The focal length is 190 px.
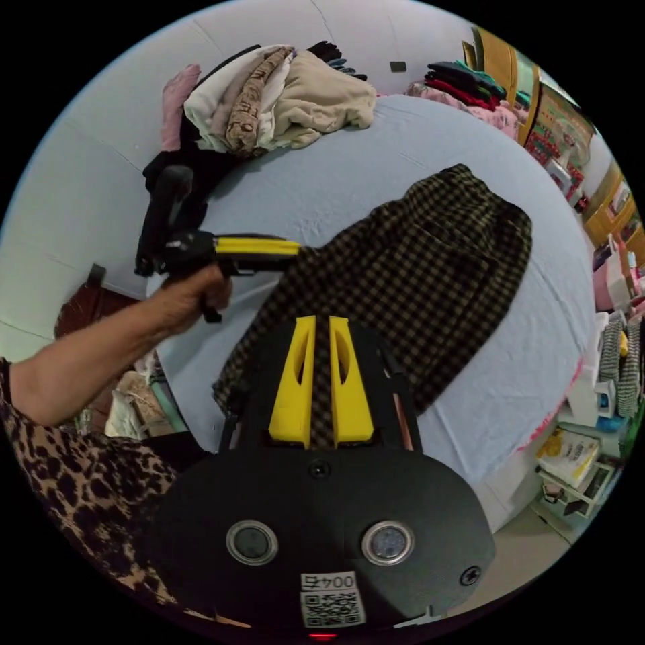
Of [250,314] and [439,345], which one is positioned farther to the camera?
[250,314]

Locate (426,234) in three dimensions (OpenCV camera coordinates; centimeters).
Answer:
(14.6, -13.1, 22.0)

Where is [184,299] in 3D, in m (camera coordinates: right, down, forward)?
(-0.156, -0.031, 0.176)

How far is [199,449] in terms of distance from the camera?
0.982 feet

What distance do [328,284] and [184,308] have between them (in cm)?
18.5

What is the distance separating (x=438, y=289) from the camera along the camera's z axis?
21.5cm

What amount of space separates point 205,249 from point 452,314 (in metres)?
0.297

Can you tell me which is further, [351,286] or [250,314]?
[250,314]

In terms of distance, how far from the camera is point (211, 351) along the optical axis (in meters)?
0.308

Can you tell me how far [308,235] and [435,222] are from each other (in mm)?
207

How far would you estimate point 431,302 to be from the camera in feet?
0.713

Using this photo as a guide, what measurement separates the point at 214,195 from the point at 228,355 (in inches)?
19.51

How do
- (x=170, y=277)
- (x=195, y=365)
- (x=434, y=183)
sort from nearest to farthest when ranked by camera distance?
(x=170, y=277), (x=434, y=183), (x=195, y=365)

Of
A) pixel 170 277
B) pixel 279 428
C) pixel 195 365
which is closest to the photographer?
pixel 279 428

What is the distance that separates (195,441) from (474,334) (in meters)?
0.541

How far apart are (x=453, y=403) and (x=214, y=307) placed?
0.336 m

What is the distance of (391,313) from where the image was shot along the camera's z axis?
0.233 metres

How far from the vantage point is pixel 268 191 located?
14.09 inches

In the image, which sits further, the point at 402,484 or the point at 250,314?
the point at 250,314

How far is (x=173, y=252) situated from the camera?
0.503 ft

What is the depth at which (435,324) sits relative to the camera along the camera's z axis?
212mm

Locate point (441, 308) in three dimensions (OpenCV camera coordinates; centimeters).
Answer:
(15.1, -2.4, 21.0)

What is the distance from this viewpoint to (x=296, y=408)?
0.068m
